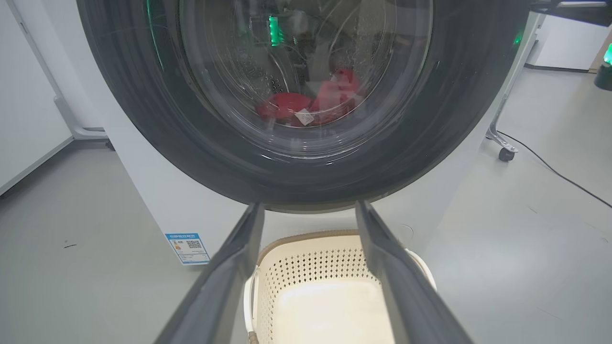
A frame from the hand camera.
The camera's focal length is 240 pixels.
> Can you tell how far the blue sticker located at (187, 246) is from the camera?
Depth: 45.1cm.
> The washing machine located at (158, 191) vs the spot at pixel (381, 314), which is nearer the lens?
The washing machine located at (158, 191) is in front.
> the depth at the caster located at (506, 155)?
That's 88.4cm.
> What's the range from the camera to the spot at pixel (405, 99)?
Roughly 30.8cm.
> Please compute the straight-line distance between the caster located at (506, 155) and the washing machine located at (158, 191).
Roughly 114.9cm.
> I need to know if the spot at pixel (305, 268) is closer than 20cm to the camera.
no
